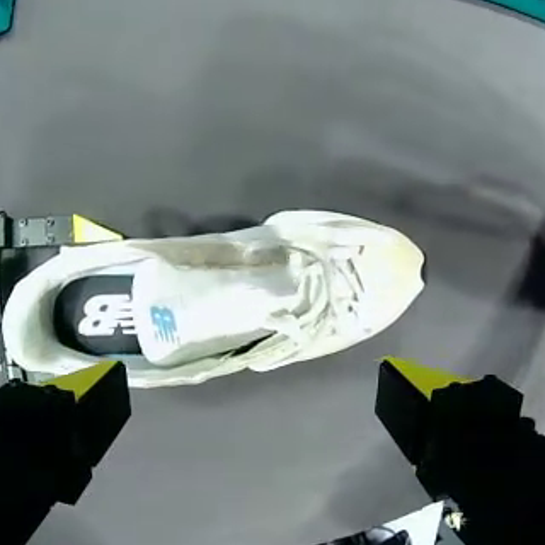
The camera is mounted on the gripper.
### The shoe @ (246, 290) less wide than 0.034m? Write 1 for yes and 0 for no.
0

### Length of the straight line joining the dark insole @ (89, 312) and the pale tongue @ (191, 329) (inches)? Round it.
Around 3in.

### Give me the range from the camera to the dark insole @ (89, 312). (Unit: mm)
About 228mm from the camera.

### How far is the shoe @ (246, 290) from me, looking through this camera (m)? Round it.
Depth: 0.20m.

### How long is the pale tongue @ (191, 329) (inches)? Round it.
About 3in.

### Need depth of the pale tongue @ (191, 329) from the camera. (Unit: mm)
About 198mm from the camera.

